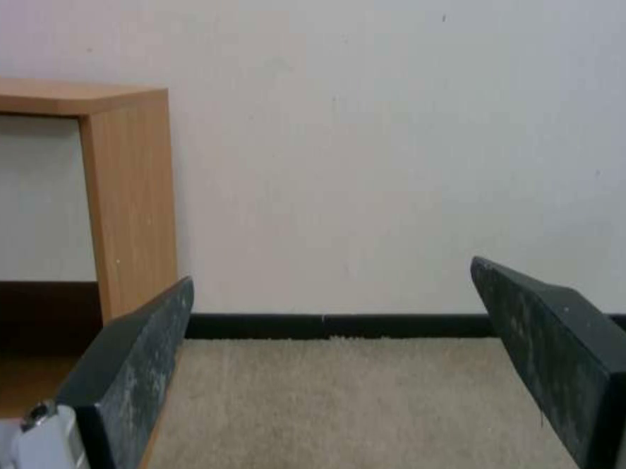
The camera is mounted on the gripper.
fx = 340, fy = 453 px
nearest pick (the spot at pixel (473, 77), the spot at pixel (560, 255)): The spot at pixel (473, 77).
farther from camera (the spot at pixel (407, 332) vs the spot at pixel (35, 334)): The spot at pixel (407, 332).
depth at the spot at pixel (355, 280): 35.2 inches.
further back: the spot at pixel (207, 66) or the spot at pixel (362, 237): The spot at pixel (362, 237).
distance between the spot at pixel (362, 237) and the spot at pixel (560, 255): 22.4 inches.
